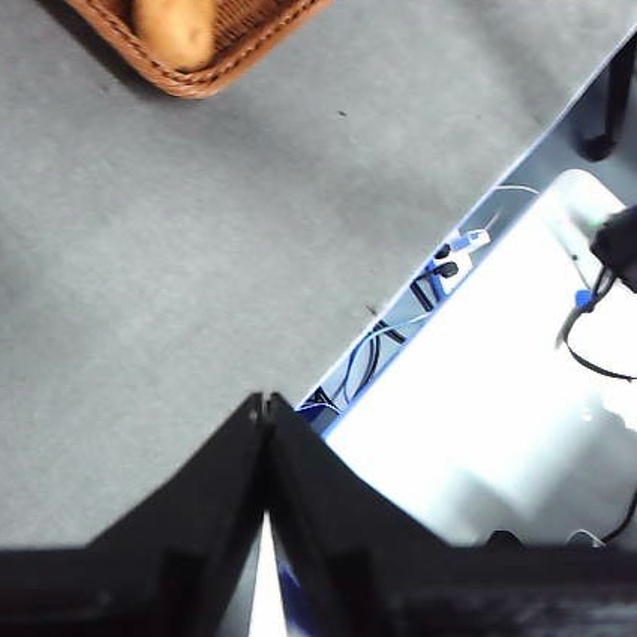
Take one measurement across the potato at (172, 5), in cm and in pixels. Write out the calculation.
Actual size ≈ 5.6 cm
Edges: (134, 5), (215, 5)
Size in the image = 215 - 134 = 81 px
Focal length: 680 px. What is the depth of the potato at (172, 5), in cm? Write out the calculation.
Depth = focal length * actual size / size in the image = 680 * 5.6 / 81 = 47.0 cm
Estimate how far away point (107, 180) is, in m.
0.464
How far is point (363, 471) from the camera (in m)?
0.455
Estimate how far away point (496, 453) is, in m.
0.482
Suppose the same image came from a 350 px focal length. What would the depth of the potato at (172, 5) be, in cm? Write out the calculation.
Depth = focal length * actual size / size in the image = 350 * 5.6 / 81 = 24.2 cm
